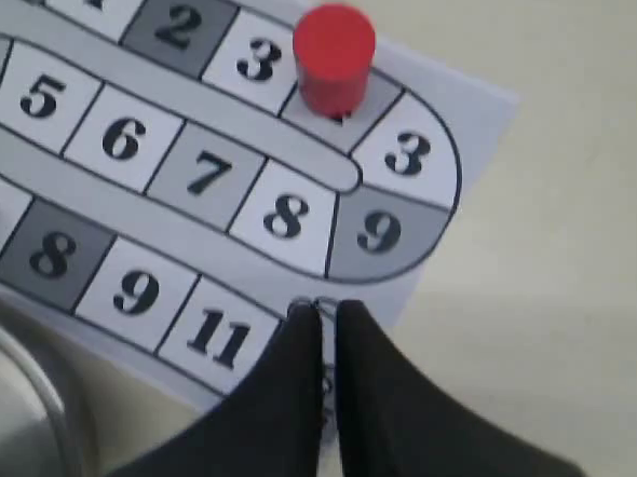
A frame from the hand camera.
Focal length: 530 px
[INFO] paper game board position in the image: (470, 100)
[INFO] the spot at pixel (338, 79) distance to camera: 0.211 m.
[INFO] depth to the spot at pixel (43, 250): 0.263 m.
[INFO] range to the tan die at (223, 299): Tan die not visible.
